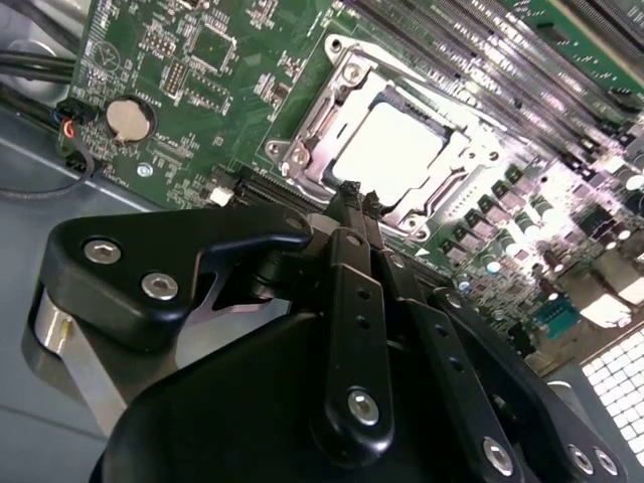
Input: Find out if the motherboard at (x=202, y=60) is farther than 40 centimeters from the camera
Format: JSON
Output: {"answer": false}
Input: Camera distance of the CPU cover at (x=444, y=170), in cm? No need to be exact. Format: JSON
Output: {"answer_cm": 20}
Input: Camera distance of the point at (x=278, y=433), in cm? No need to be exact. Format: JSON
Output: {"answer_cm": 6}
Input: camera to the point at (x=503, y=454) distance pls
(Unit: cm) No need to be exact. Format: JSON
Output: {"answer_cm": 7}
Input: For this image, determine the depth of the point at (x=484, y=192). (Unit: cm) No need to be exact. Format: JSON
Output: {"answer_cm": 21}
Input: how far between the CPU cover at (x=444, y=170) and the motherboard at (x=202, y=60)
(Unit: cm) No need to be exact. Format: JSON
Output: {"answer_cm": 12}
